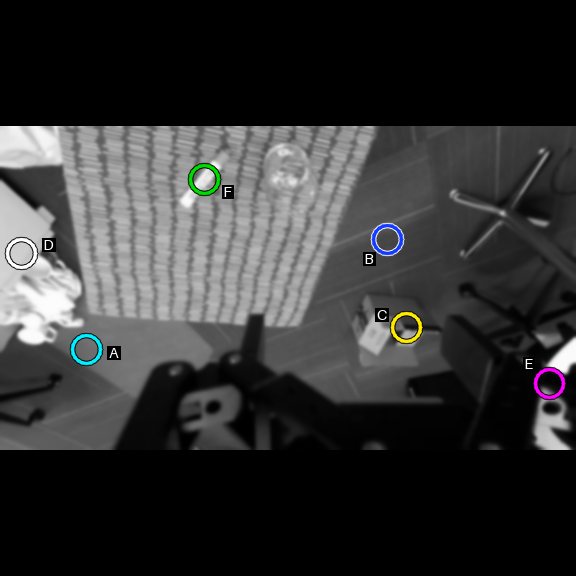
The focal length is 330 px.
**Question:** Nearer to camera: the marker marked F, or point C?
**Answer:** the marker marked F

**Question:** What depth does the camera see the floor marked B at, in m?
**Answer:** 1.42 metres

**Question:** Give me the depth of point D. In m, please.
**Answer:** 0.96 metres

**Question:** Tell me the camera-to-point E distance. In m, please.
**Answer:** 0.11 metres

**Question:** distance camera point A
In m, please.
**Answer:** 1.59 metres

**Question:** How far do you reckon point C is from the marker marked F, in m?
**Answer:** 1.23 metres

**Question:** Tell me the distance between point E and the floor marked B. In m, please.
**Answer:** 1.37 metres

